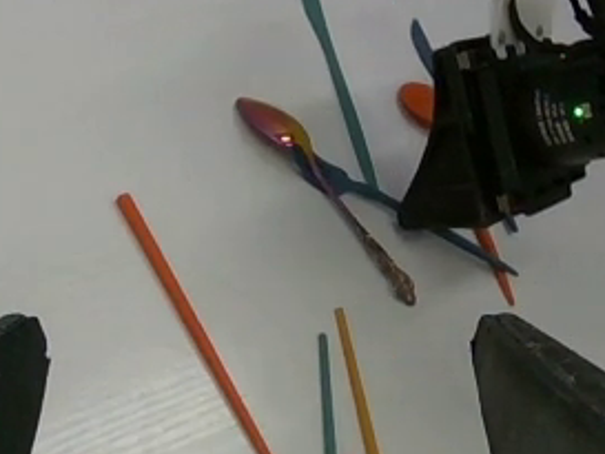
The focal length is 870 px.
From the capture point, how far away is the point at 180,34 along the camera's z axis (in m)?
0.541

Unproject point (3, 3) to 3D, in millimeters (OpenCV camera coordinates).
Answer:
(-169, -126, 487)

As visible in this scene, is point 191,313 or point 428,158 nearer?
point 191,313

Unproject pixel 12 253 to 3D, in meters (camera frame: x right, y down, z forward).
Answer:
(-0.140, 0.013, 0.415)

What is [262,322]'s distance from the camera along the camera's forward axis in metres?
0.466

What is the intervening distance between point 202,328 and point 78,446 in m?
0.088

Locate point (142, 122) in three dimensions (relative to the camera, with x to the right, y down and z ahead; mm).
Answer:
(-91, -59, 493)

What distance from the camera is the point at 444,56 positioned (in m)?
0.462

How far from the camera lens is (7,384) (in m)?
0.128

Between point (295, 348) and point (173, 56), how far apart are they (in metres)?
0.196

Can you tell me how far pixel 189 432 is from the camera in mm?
415

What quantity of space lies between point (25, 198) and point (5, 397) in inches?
12.74

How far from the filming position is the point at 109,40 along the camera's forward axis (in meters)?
0.511

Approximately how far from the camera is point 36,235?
1.397ft

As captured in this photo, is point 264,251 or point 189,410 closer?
point 189,410

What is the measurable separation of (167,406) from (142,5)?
0.257 m

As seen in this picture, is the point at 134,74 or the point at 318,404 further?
the point at 134,74

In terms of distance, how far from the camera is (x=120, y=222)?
1.486 feet

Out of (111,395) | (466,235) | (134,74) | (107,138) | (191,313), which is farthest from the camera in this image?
(466,235)

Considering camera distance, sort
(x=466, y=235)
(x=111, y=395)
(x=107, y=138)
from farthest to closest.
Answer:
(x=466, y=235), (x=107, y=138), (x=111, y=395)

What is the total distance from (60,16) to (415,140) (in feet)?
0.810

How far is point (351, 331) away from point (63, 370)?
0.546ft

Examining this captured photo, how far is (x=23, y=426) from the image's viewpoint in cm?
13.5
